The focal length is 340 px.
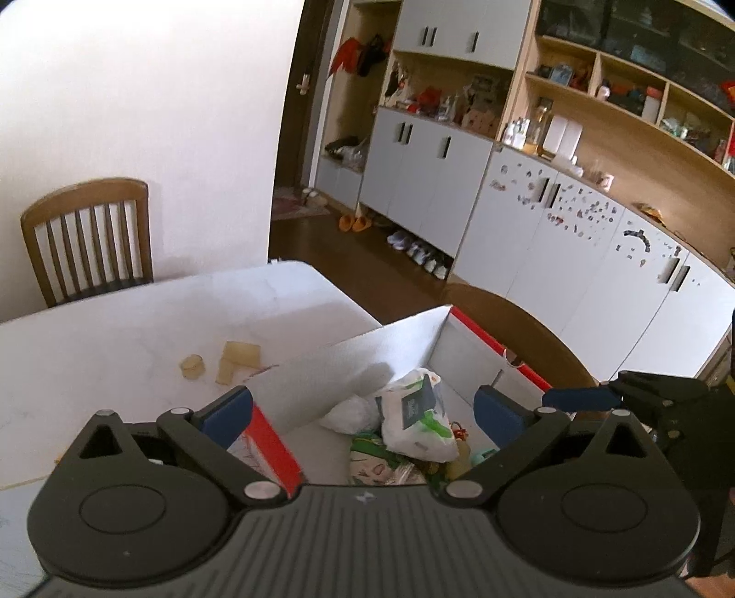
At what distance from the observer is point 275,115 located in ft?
3.63

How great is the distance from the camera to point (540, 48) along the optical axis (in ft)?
4.58

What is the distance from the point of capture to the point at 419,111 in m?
2.22

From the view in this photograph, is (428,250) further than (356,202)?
No

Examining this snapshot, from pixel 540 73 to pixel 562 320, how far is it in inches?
57.65

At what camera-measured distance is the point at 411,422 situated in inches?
11.61

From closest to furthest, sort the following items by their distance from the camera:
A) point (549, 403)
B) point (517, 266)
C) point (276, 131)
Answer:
point (549, 403), point (276, 131), point (517, 266)

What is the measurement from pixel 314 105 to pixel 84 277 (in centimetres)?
249.1

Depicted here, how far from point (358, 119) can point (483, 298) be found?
2.80m

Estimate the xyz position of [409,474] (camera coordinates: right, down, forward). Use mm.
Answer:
(43, 157, 297)

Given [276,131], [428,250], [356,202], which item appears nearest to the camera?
[276,131]

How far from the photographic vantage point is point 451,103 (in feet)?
6.98

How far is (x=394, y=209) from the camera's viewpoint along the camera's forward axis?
8.024 ft

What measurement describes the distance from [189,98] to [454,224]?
1.68m

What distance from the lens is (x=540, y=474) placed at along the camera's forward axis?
5.9cm

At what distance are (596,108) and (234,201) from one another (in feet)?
6.31

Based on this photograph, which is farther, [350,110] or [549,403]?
[350,110]

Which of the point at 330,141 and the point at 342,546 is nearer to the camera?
the point at 342,546

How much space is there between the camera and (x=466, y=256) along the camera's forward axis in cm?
209.5

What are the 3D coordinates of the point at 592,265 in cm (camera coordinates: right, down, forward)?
(117.6, -22.0, 149.2)

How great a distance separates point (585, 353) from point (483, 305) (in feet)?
4.66

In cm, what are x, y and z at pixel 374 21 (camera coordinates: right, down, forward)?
(8.1, -253.2, 227.2)

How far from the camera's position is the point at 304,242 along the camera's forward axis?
2.38 metres
